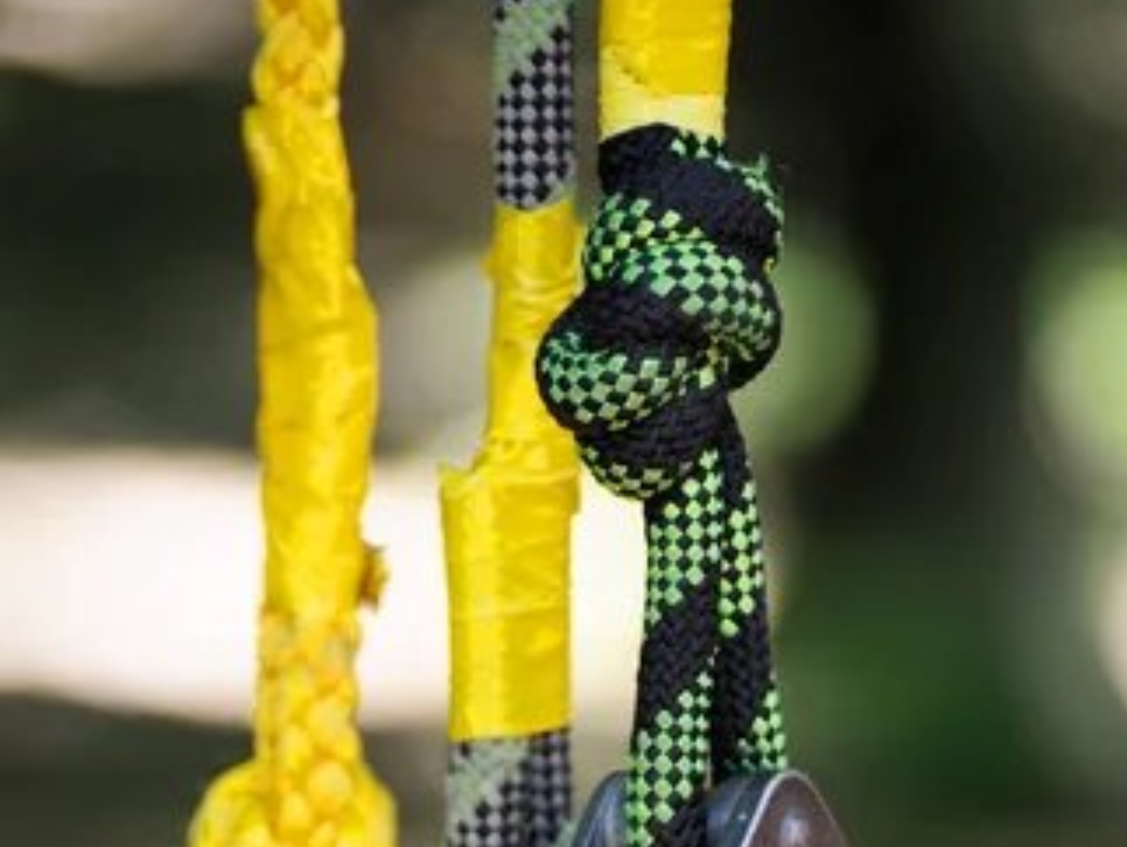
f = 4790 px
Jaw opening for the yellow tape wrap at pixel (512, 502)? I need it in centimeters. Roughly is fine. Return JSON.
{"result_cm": 2}
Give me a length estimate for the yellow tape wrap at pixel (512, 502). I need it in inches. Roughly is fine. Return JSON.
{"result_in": 4}
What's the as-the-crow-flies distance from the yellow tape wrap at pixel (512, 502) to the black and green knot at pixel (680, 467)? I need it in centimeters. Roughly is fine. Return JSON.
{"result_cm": 6}
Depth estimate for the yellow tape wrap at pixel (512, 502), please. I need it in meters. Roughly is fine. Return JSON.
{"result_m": 0.84}
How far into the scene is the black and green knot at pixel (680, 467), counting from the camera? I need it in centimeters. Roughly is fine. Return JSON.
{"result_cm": 78}
